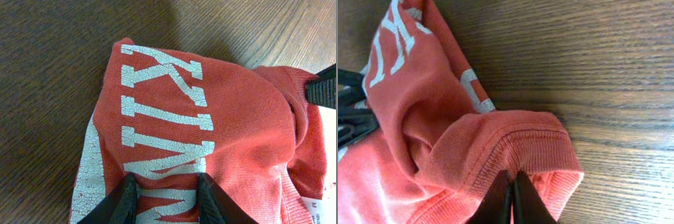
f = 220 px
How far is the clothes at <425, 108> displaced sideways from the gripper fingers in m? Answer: Left: 0.043 meters
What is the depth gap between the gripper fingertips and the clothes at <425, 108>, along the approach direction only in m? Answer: About 0.027 meters
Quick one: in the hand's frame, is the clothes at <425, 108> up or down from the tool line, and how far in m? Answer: Up: 0.022 meters
